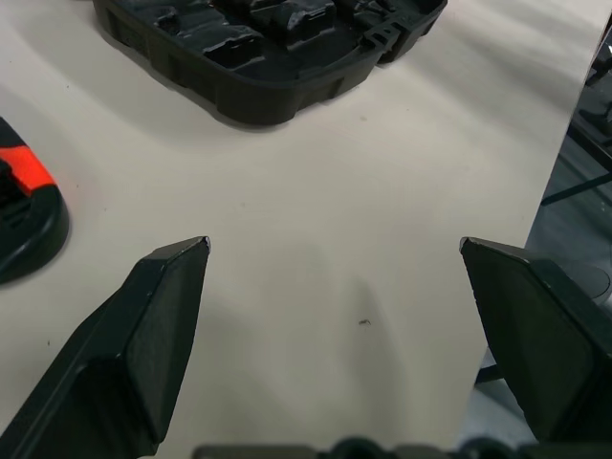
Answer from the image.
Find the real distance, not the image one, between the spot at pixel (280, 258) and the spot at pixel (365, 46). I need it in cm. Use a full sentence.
The vector from the spot at pixel (280, 258) to the spot at pixel (365, 46) has a length of 14.8 centimeters.
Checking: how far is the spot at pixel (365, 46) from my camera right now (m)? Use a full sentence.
The spot at pixel (365, 46) has a depth from the camera of 0.222 meters.
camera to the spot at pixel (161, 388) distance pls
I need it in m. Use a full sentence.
The distance from the camera to the spot at pixel (161, 388) is 0.070 meters.
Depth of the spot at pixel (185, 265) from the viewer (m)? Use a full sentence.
From the lens, the spot at pixel (185, 265) is about 0.083 meters away.
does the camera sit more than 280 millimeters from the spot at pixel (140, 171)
No.
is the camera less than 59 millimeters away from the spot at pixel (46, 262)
No.
